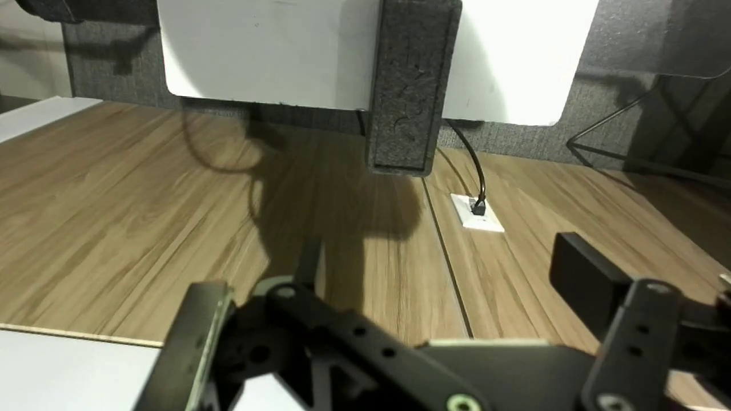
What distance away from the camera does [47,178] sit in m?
0.752

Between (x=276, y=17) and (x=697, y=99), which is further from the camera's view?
(x=697, y=99)

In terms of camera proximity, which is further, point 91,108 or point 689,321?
point 91,108

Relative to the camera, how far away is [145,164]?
2.826 ft

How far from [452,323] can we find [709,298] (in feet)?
1.663

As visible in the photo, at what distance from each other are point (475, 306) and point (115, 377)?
0.461 meters

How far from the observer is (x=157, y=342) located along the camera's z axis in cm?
47.1

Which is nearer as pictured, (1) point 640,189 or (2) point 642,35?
(2) point 642,35

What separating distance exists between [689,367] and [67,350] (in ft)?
1.763

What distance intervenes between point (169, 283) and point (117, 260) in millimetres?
93

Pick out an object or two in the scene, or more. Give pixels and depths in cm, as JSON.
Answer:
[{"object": "white wall socket", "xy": [488, 223], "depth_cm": 86.3}]

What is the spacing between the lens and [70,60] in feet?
3.707

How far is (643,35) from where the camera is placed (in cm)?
33.9

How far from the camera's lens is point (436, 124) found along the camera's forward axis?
28.7 cm

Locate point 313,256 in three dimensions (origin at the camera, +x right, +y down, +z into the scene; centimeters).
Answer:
(-1.7, 1.6, 13.5)

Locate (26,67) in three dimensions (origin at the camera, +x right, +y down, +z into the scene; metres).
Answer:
(-0.913, -0.374, 1.132)

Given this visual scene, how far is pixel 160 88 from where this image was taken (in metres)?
1.163

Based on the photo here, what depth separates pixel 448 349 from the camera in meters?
0.097
